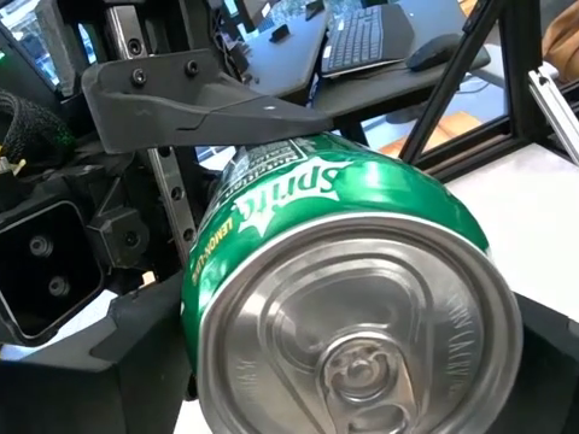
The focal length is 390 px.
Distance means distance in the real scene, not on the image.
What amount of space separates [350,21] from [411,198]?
1180 millimetres

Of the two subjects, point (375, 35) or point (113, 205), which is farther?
point (375, 35)

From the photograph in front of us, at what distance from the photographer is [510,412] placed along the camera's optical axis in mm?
75

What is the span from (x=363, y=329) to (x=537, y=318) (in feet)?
0.123

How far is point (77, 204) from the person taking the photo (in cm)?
15.8

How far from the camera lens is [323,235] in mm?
60

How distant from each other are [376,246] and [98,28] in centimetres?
14.1

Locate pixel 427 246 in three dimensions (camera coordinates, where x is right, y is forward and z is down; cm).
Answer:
(2.1, 6.2, 0.5)

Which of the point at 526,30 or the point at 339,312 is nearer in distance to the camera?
the point at 339,312

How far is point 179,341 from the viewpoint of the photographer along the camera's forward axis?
8.5cm

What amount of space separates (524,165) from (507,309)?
0.575 m

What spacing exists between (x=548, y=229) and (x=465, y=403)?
47.5cm

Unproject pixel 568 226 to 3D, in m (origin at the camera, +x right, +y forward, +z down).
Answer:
(0.316, 0.454, 0.010)

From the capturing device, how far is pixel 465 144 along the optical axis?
61.8cm

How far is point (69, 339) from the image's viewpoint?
0.211 ft

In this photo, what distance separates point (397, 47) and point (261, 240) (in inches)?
35.64

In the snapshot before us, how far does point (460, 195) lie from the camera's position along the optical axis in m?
0.560

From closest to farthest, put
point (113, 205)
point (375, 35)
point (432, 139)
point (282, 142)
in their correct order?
point (282, 142) < point (113, 205) < point (432, 139) < point (375, 35)

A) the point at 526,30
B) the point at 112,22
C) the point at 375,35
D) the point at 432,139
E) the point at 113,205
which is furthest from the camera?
the point at 375,35

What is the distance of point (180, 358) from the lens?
0.086 meters

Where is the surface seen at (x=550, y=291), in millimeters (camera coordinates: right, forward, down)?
(264, 405, 75)

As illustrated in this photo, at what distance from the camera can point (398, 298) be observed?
6.3 cm

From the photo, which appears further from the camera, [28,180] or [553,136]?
[553,136]
